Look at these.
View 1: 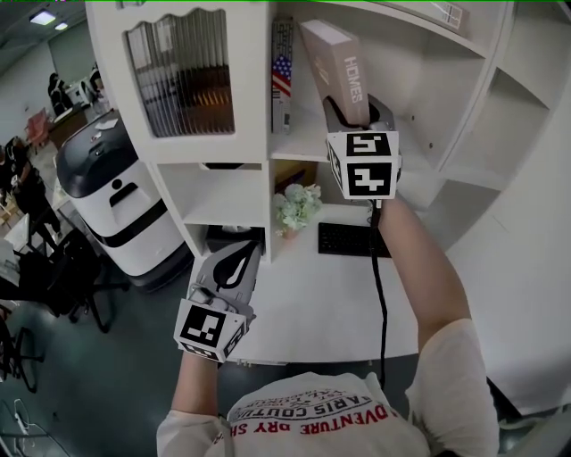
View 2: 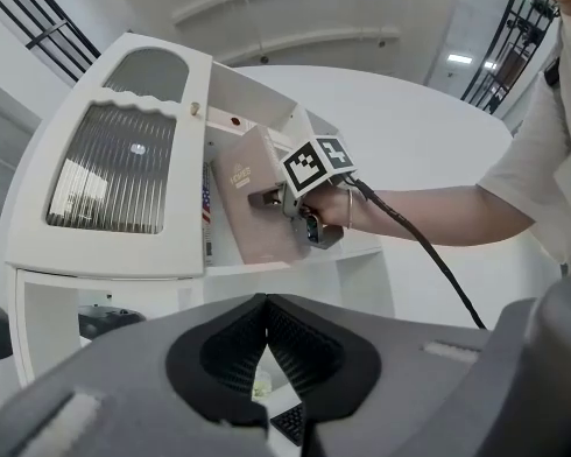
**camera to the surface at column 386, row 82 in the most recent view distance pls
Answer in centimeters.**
129.7 centimeters

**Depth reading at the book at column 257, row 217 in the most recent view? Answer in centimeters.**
36.4 centimeters

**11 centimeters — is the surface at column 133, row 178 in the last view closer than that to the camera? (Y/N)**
N

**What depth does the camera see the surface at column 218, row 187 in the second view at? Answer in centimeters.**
42.1 centimeters

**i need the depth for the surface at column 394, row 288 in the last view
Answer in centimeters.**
66.5 centimeters

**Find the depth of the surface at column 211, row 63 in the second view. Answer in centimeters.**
37.3 centimeters

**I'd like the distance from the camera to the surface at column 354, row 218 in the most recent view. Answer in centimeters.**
26.0 centimeters

